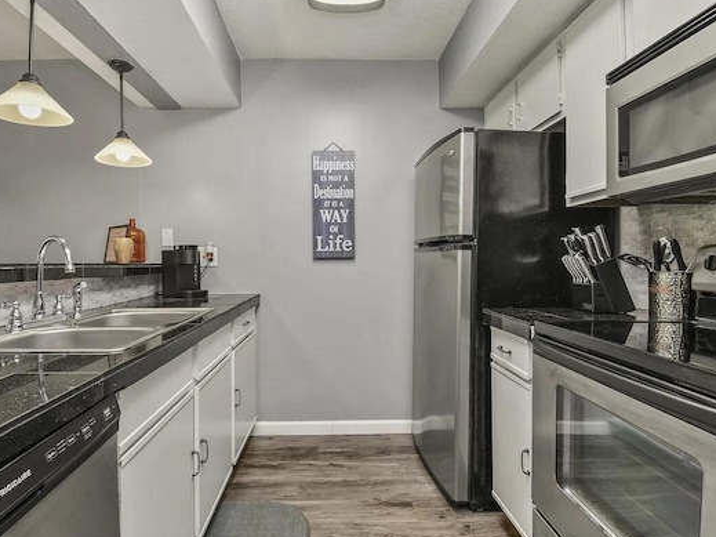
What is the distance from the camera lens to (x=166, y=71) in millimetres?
2377

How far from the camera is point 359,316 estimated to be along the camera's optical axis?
300 cm

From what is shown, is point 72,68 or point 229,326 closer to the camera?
point 229,326

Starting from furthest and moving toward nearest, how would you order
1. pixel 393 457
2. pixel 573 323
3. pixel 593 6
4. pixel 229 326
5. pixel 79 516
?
pixel 393 457 → pixel 229 326 → pixel 593 6 → pixel 573 323 → pixel 79 516

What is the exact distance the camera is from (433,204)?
2.35 meters

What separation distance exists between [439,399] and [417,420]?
0.51 meters

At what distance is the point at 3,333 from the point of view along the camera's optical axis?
1.39 meters

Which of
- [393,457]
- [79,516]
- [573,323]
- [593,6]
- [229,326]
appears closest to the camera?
[79,516]

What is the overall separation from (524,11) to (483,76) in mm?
666

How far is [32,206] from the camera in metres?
2.86

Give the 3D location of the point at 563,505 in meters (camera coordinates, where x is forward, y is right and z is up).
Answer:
(1.29, 0.55, -0.64)

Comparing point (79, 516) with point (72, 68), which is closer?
point (79, 516)

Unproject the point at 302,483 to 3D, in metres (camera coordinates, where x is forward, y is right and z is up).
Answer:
(2.30, -0.27, -1.05)

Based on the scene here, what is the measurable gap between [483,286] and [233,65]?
75.3 inches

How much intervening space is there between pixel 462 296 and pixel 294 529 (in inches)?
46.3

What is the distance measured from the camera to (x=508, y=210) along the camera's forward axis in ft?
6.69

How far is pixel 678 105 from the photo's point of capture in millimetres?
1229

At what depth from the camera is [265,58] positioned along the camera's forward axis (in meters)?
2.96

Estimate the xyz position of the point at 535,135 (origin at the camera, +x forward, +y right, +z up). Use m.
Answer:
(2.06, 0.76, 0.56)

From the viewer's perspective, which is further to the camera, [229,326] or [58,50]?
[58,50]

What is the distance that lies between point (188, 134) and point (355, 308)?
1.50m

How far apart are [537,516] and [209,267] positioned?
87.7 inches

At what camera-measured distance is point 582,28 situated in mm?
1854
